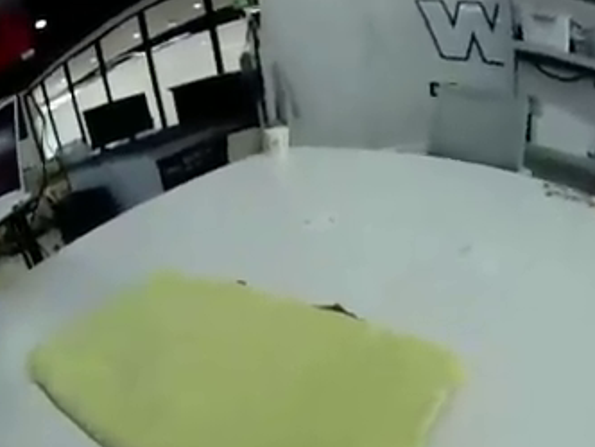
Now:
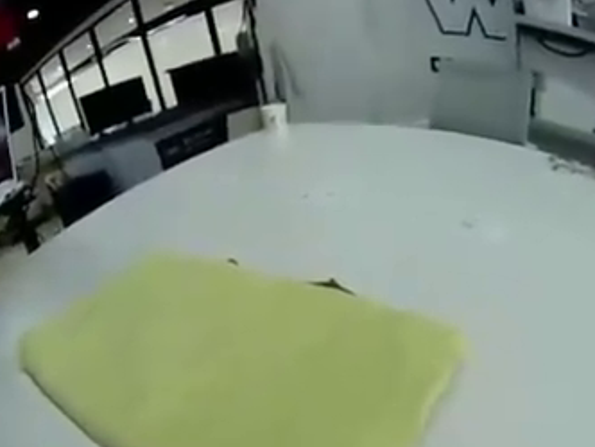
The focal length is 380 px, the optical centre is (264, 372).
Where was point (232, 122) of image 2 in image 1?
[231, 143]
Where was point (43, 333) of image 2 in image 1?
[50, 345]
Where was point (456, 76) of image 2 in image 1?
[454, 101]
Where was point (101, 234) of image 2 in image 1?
[106, 250]
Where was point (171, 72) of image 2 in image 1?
[173, 90]
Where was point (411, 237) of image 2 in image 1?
[409, 263]
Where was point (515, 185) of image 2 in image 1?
[510, 212]
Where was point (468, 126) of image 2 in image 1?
[465, 152]
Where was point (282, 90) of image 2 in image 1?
[283, 112]
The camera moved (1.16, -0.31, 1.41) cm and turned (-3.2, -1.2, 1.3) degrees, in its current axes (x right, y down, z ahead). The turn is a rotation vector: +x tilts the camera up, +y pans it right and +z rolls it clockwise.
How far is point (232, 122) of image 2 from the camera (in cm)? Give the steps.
In image 1: (231, 143)
Lens distortion: too large to triangulate
Depth by eye ~ 213.8 cm
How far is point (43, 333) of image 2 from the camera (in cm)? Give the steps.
In image 1: (50, 345)
Lens distortion: too large to triangulate
Depth by eye ~ 39.1 cm
